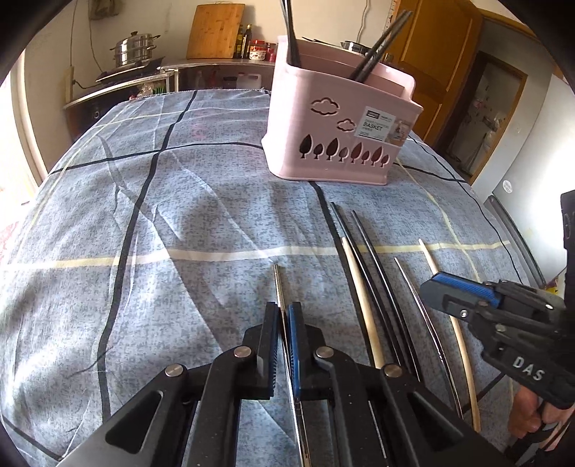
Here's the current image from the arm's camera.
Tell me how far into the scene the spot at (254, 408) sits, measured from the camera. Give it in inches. 3.6 inches.
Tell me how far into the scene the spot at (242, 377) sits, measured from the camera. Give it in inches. 2.8 inches.
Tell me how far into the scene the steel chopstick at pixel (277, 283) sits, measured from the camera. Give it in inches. 5.4 inches.
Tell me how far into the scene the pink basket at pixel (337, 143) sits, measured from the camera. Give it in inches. 7.6 inches.
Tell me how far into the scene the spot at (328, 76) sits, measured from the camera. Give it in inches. 5.2 inches.
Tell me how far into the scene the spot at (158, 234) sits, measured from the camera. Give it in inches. 5.6 inches.
